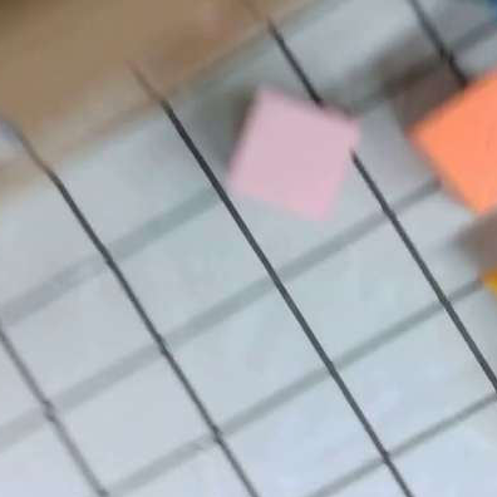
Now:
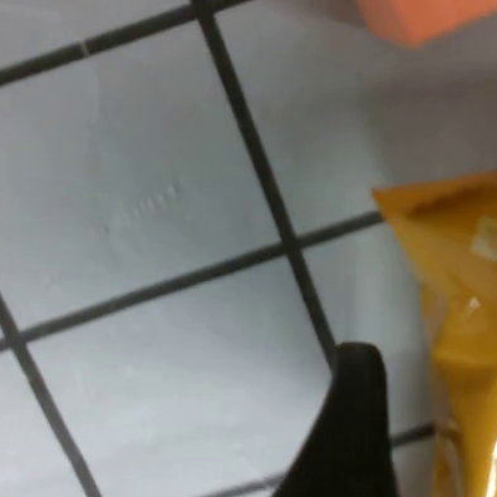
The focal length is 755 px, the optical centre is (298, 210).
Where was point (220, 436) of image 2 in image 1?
[426, 411]
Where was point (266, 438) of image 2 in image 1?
[449, 408]
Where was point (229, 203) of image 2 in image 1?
[407, 294]
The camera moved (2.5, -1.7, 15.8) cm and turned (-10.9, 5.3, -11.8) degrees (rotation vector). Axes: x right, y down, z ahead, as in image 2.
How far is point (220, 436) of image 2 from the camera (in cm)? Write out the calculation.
In image 1: (426, 411)
Lens distortion: small
Corrected for the turn = (426, 411) rotated by (10.9, -5.3, 11.8) degrees = (325, 276)
Parallax in y = 276 - 436 = -160 px
Pixels from centre = 276 - 210 = 66 px
Depth = (focal length * move down - pixels from centre * move ahead) / parallax = (755 * (-1.7) - 66 * 15.8) / (-160) = (-1283.5 - 1042.8) / (-160) = -2326.3 / (-160) = 14.5 cm
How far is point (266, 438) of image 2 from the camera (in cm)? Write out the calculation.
In image 1: (449, 408)
Lens distortion: small
Corrected for the turn = (449, 408) rotated by (10.9, -5.3, 11.8) degrees = (347, 278)
Parallax in y = 278 - 438 = -160 px
Pixels from centre = 278 - 210 = 68 px
Depth = (focal length * move down - pixels from centre * move ahead) / parallax = (755 * (-1.7) - 68 * 15.8) / (-160) = (-1283.5 - 1074.4) / (-160) = -2357.9 / (-160) = 14.7 cm
